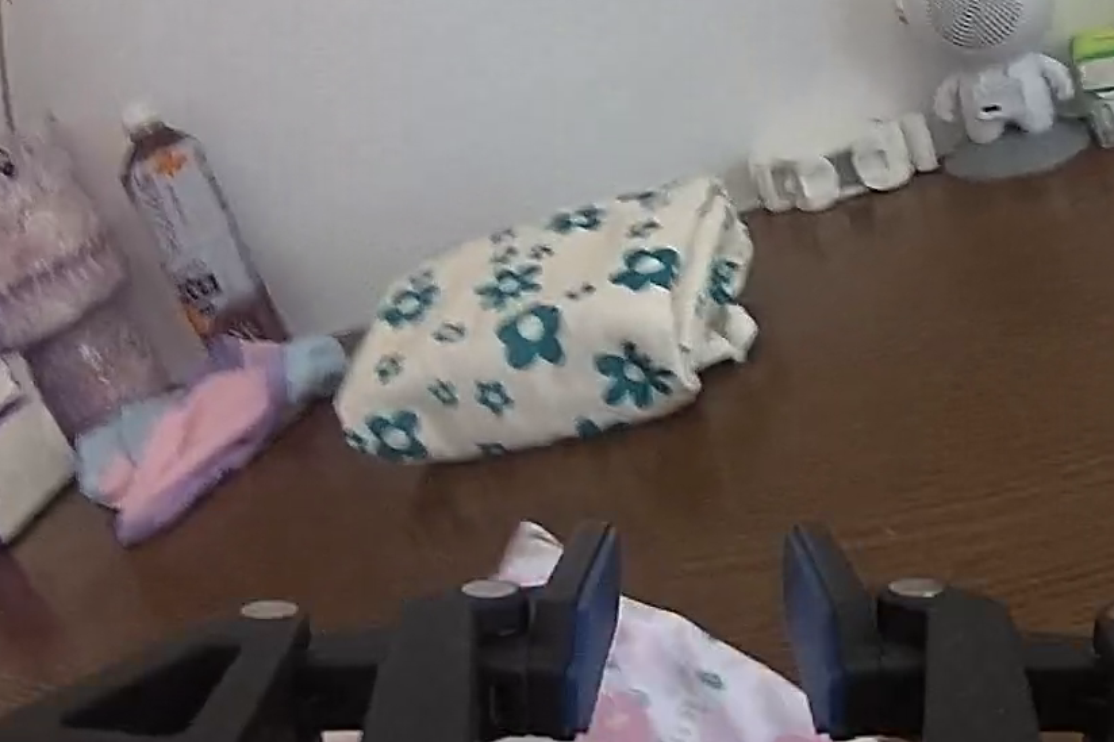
- Measure the garment at (580, 322) to the bottle at (166, 176), straight line. Answer in cm. Format: JSON
- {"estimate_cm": 39.6}
- What is the longest measurement of the garment at (580, 322)? Answer in cm. Format: JSON
- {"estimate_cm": 18.4}
- Of the two, the garment at (580, 322) and the bottle at (166, 176), which one is farther back? Format: JSON
- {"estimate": "bottle"}
